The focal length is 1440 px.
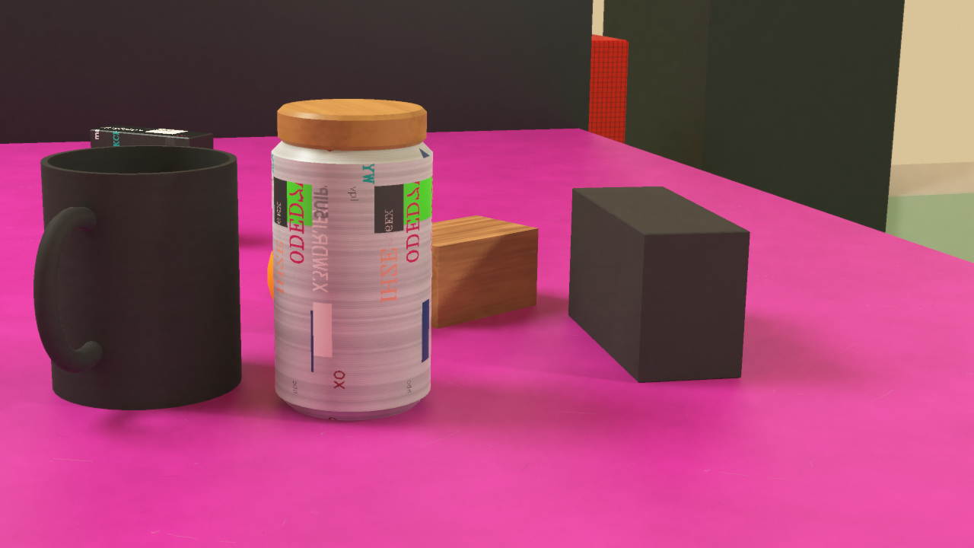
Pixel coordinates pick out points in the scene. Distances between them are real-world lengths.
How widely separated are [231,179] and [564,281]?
29.8cm

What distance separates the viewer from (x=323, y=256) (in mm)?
618

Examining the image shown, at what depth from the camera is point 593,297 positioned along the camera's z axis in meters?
0.772

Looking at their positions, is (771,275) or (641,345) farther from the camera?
(771,275)

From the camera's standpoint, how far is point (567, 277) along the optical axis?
3.005ft

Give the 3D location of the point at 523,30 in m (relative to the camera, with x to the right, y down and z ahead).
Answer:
(0.040, -0.268, 1.581)

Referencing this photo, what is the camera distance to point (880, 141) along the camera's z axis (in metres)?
3.094

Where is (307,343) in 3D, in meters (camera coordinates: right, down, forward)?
(-0.079, 0.030, 0.630)

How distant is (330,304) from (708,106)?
2406 millimetres

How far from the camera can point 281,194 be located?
2.050 ft

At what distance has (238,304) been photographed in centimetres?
68.2

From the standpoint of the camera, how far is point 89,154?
2.273 feet

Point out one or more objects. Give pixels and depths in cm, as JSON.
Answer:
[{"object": "jar", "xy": [352, 257], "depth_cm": 61.7}]

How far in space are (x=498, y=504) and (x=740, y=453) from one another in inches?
4.71

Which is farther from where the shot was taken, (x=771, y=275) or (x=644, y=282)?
(x=771, y=275)

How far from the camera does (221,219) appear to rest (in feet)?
2.148

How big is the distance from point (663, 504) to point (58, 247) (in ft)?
0.892

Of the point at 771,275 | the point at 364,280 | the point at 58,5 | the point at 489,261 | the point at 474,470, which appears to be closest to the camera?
the point at 474,470
